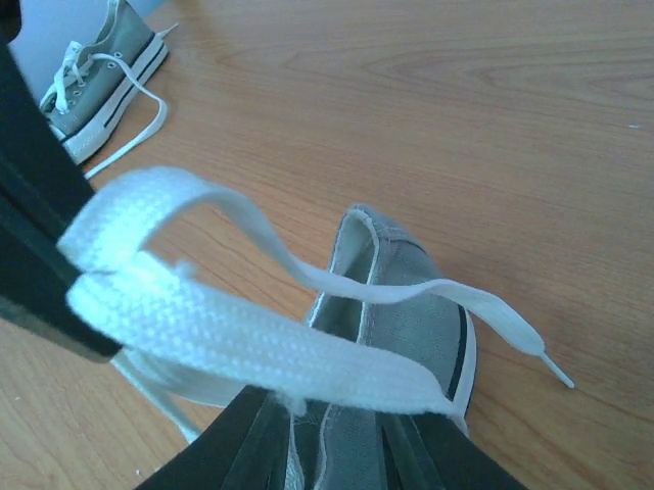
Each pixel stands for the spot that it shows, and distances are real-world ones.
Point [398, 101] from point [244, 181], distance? 5 inches
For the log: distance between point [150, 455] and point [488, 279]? 8 inches
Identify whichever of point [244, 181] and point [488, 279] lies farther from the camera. point [244, 181]
